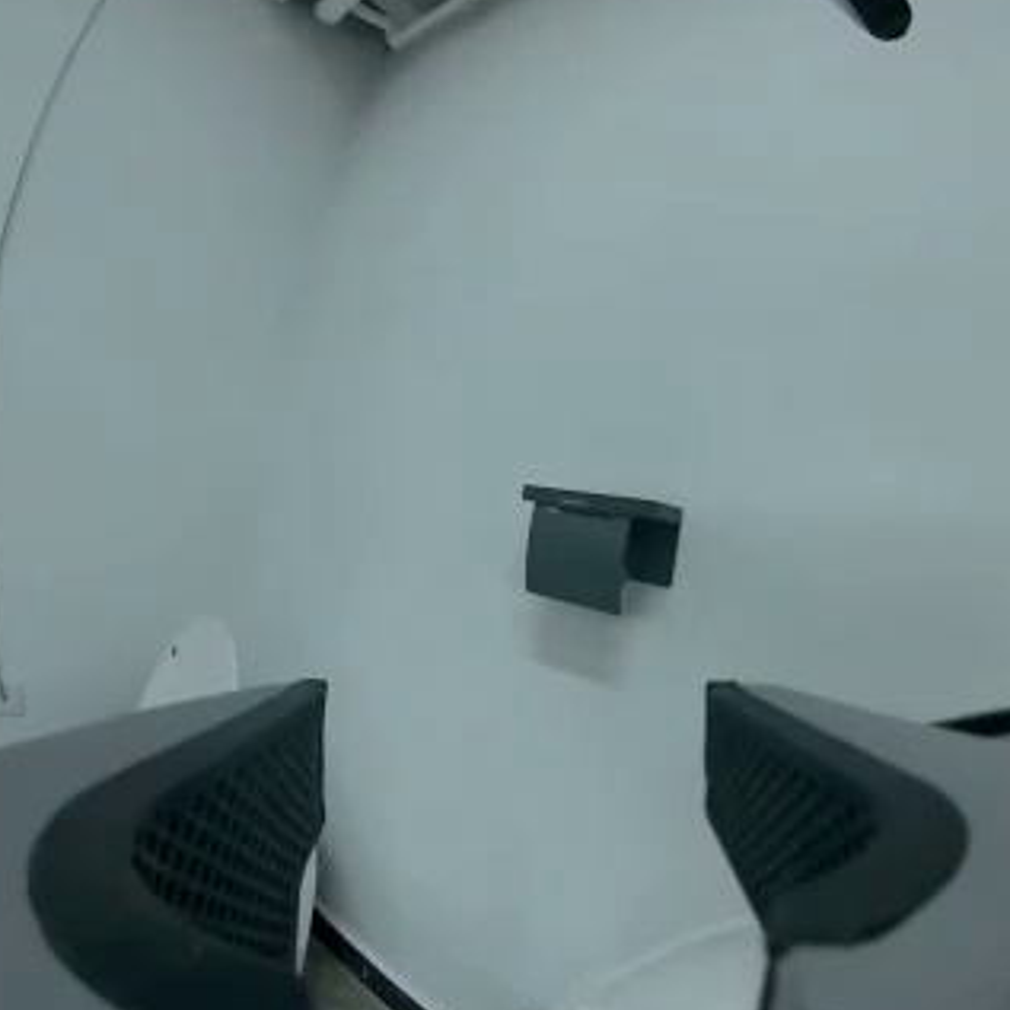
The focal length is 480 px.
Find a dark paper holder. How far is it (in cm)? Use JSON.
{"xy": [587, 543], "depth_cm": 53.4}
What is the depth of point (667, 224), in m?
0.674
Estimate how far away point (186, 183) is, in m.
1.023
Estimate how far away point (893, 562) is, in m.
0.432
